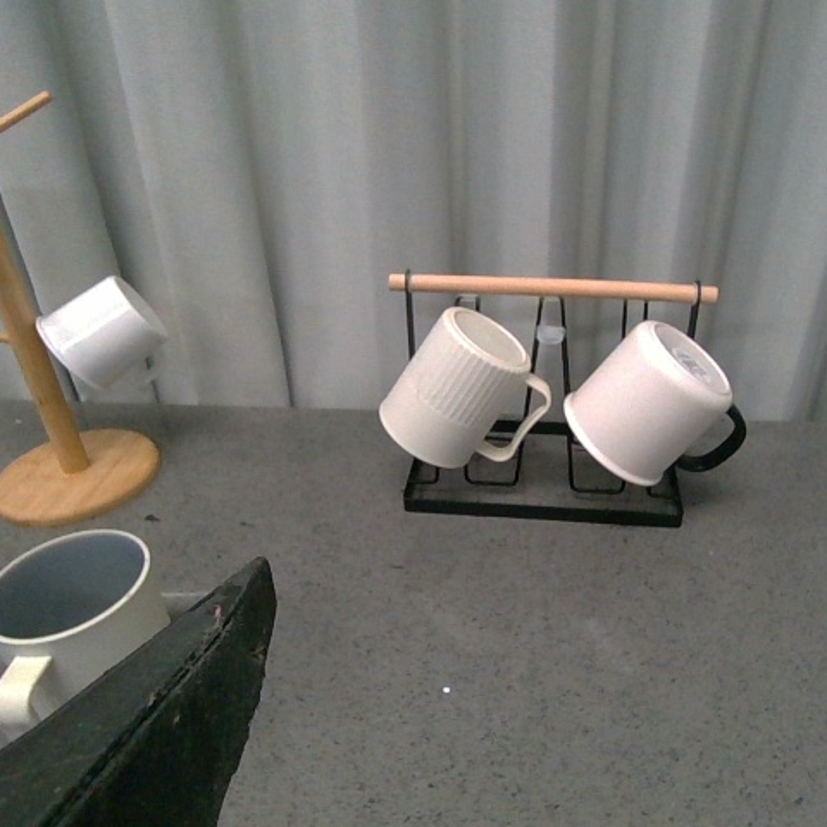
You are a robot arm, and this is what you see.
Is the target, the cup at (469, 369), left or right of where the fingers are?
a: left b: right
a
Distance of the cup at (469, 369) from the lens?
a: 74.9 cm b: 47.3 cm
b
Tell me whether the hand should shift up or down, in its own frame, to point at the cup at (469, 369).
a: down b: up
a
